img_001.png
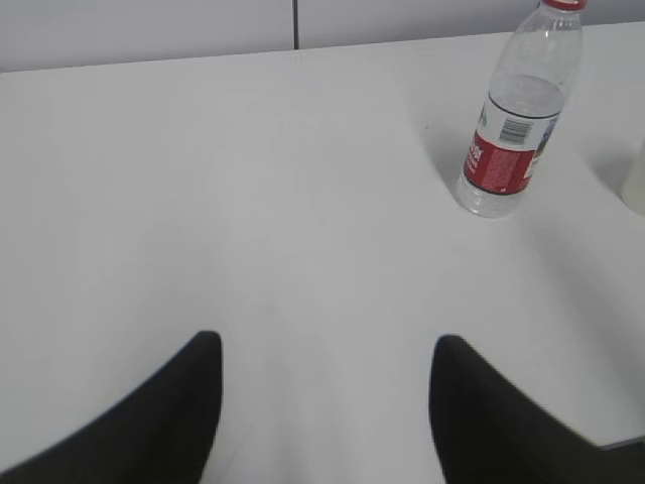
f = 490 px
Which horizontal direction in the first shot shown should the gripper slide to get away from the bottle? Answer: left
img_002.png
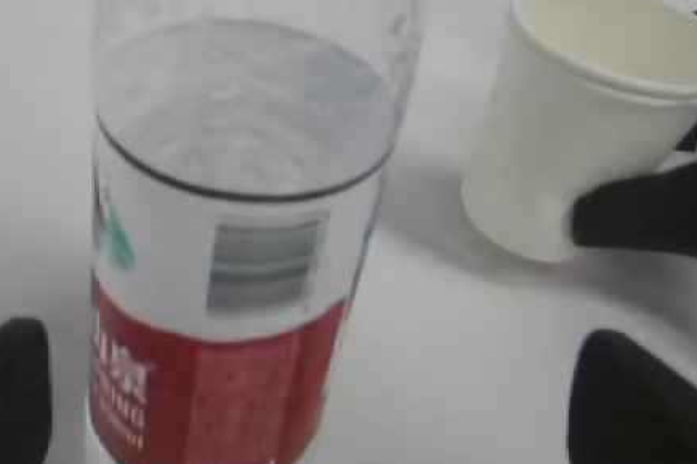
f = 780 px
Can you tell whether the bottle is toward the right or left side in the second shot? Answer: left
